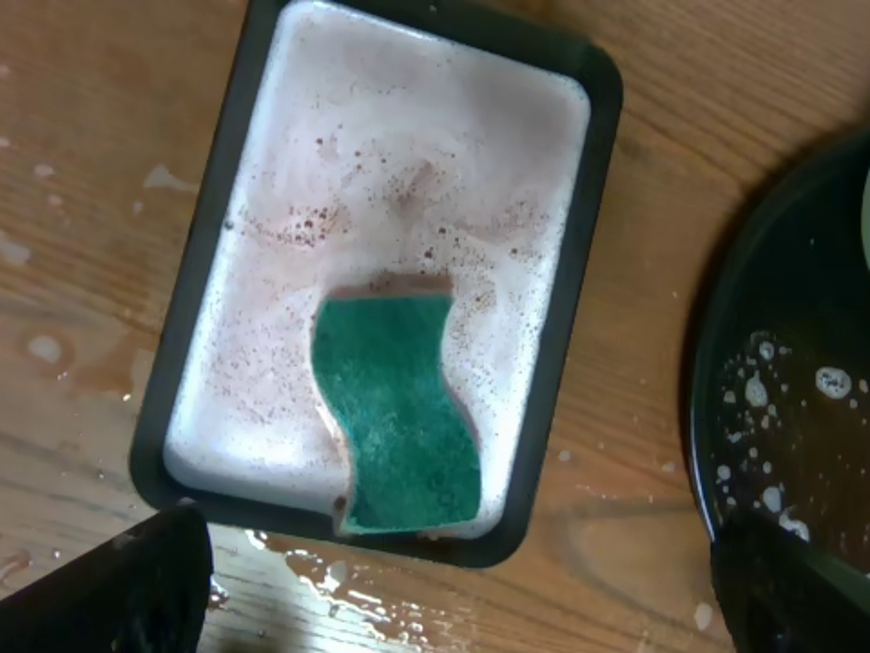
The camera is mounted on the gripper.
Prompt: distance camera the black tray at (794, 298)
Response: The black tray at (794, 298) sits about 35.2 centimetres away.

Prompt: How long is a straight line from the fingertips to the green sponge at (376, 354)?
Response: 19.7 centimetres, roughly.

Prompt: can u tell if the black tray at (794, 298) is left or right of gripper
Response: Looks like right.

